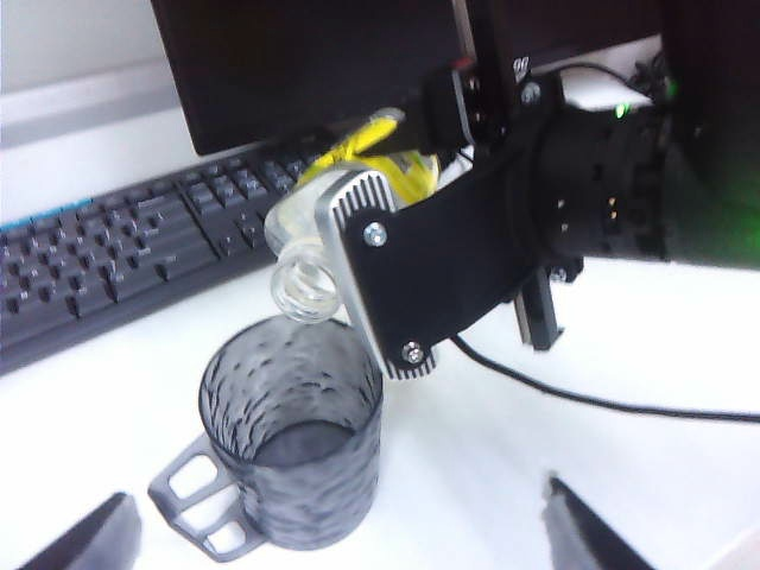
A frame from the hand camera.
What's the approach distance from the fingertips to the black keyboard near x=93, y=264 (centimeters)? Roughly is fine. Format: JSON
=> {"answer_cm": 28}
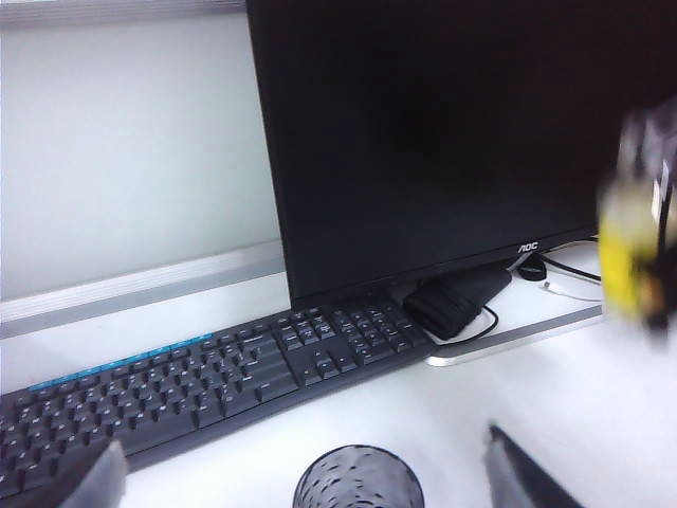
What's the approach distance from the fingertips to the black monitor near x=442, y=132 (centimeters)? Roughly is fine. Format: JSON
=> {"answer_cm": 37}
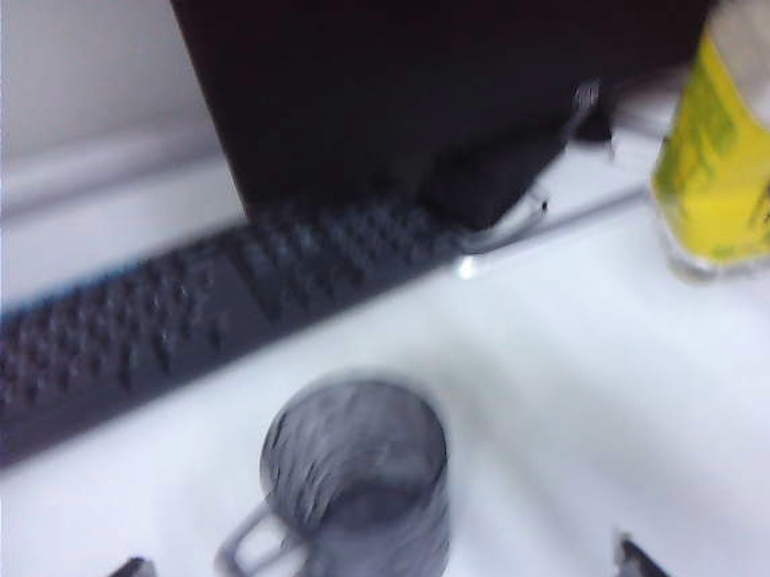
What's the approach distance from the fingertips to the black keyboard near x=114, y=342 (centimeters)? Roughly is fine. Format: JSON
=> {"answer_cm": 28}
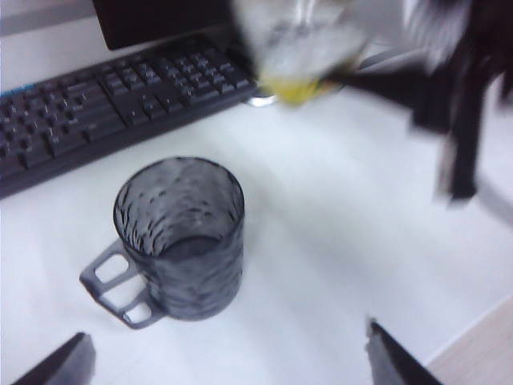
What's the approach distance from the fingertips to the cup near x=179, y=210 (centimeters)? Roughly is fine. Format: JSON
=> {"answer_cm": 18}
